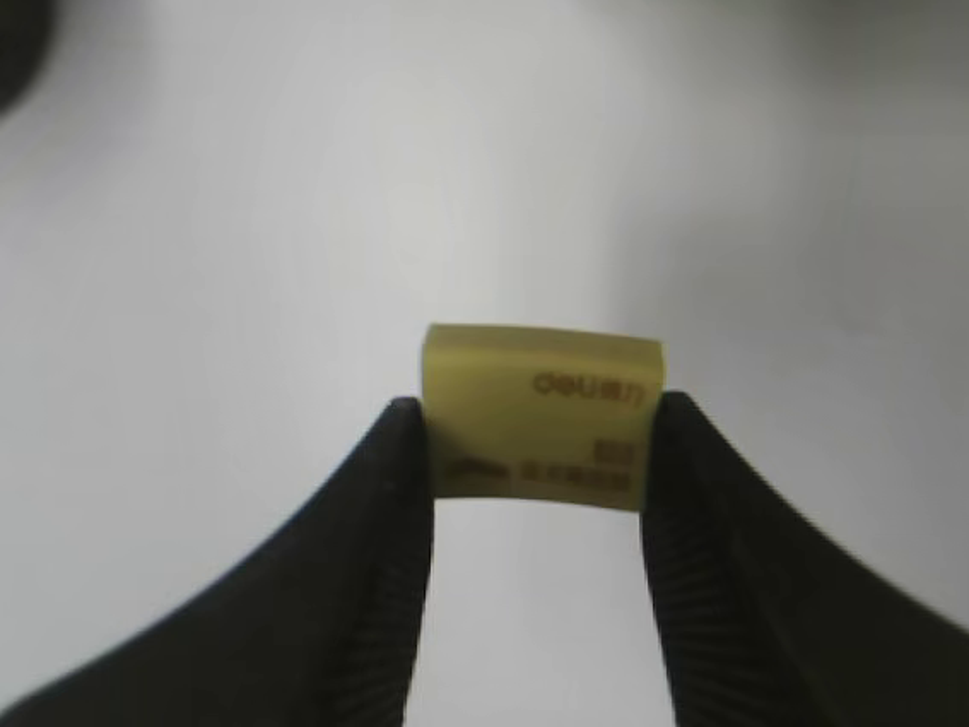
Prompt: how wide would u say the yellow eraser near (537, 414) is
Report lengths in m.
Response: approx. 0.029 metres

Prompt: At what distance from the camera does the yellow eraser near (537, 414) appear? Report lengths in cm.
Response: approx. 10.4 centimetres

